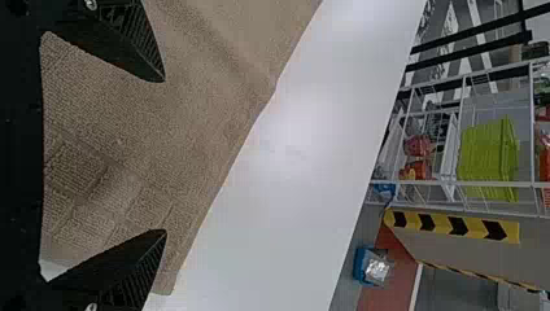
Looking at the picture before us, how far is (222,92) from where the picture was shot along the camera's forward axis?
0.874 ft

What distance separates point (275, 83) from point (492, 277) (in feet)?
8.437

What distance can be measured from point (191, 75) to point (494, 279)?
2.684 m

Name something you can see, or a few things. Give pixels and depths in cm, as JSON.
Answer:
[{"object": "towel", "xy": [149, 130], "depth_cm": 21.8}]

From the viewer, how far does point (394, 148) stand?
2.015 metres

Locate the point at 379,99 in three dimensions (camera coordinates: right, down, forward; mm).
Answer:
(170, -94, 477)

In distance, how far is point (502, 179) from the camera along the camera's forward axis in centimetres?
115.5

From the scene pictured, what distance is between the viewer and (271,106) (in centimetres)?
30.8

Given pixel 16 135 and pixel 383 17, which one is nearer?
pixel 16 135

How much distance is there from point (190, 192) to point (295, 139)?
0.142 metres

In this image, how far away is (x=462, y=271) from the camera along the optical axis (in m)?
2.224

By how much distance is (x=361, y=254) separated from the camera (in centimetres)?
182.0

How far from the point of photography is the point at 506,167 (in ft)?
3.931

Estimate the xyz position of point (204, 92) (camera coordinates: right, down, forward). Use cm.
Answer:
(-6.7, -5.6, 25.3)

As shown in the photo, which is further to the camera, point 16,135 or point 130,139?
point 130,139

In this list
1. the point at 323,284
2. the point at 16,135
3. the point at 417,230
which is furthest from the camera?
the point at 417,230

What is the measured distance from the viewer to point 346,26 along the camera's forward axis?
0.423 m

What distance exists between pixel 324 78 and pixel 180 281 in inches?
11.46
